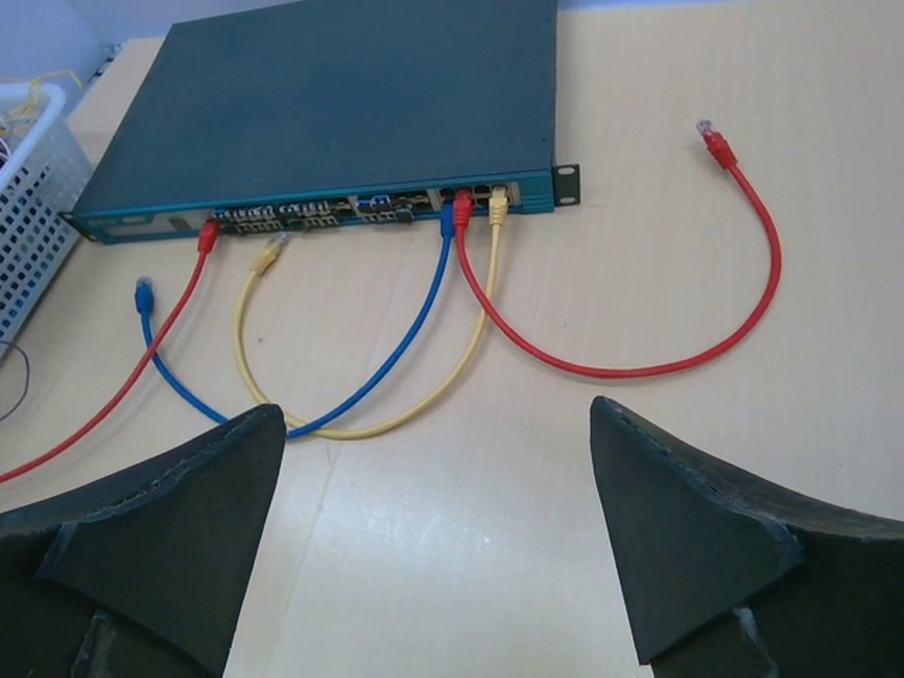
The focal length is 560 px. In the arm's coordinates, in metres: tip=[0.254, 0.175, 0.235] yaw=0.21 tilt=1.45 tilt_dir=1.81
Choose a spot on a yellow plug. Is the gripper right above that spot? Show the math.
Yellow plug: pixel (277, 243)
Going straight down, the gripper lands at: (534, 570)
Offset right in the picture ≈ -0.195 m
Offset up in the picture ≈ 0.272 m
Picture right, in the arm's axes = (cos(yaw), sin(yaw)) = (cos(0.21), sin(0.21)) = (0.978, 0.208)
Picture up, in the arm's axes = (-sin(yaw), cos(yaw)) = (-0.208, 0.978)
Move = offset right · picture right + offset up · picture up = -0.195 · (0.978, 0.208) + 0.272 · (-0.208, 0.978) = (-0.247, 0.225) m
Target = tip + move = (0.254, 0.175) + (-0.247, 0.225) = (0.007, 0.400) m
Length of the move = √((-0.247)² + 0.225²) = 0.334 m
Lined up (within 0.02 m)? 0.334 ≥ 0.02, so no
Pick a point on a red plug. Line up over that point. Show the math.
Red plug: pixel (716, 147)
Going straight down, the gripper lands at: (534, 570)
Offset right in the picture ≈ 0.168 m
Offset up in the picture ≈ 0.287 m
Picture right, in the arm's axes = (cos(yaw), sin(yaw)) = (cos(0.21), sin(0.21)) = (0.978, 0.208)
Picture up, in the arm's axes = (-sin(yaw), cos(yaw)) = (-0.208, 0.978)
Move = offset right · picture right + offset up · picture up = 0.168 · (0.978, 0.208) + 0.287 · (-0.208, 0.978) = (0.105, 0.316) m
Target = tip + move = (0.254, 0.175) + (0.105, 0.316) = (0.359, 0.491) m
Length of the move = √(0.105² + 0.316²) = 0.333 m
Lined up before the move (within 0.02 m)? 0.333 ≥ 0.02, so no
